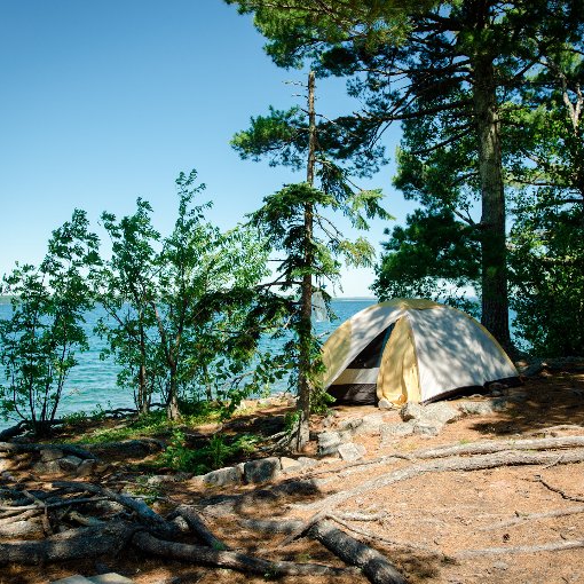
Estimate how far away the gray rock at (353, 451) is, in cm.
647.3
